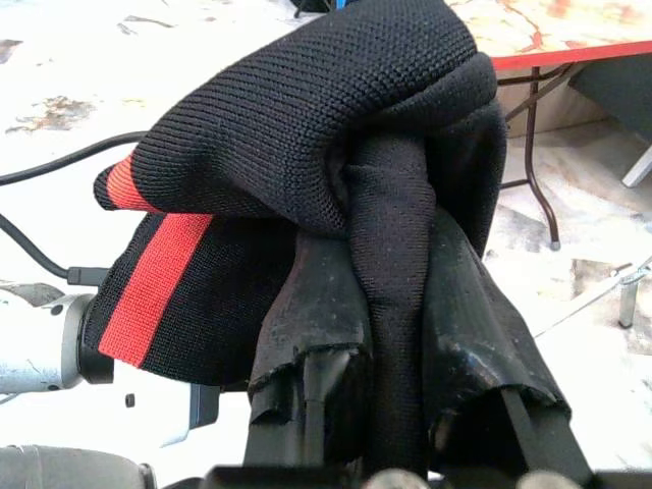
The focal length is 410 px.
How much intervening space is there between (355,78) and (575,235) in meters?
1.398

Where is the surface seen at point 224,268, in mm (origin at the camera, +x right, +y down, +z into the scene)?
(-28, 8, 111)

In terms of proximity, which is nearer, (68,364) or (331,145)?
(331,145)

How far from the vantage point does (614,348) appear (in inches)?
39.69

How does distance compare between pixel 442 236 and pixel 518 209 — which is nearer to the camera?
pixel 442 236

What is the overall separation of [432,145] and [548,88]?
1.192 meters

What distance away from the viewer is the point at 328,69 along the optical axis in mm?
62

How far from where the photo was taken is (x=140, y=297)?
11.6cm

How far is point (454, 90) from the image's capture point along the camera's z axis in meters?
0.066

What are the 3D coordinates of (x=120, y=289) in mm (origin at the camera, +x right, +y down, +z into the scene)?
(-61, 15, 119)

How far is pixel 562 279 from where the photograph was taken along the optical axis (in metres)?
1.130

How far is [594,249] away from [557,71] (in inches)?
20.76

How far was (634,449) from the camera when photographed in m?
0.863

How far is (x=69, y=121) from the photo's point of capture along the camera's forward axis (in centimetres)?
148.3

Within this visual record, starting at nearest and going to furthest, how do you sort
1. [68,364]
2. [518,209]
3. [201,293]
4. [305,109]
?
1. [305,109]
2. [201,293]
3. [68,364]
4. [518,209]

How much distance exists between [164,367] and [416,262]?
3.57 inches

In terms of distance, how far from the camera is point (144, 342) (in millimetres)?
118

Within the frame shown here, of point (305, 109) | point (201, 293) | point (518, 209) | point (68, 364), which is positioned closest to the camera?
point (305, 109)

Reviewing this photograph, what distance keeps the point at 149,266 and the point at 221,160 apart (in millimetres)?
59

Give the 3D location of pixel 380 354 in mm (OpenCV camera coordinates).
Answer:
(8, 17, 62)

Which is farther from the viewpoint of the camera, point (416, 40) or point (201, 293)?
point (201, 293)

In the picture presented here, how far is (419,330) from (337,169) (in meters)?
0.029

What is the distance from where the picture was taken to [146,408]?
15.2cm
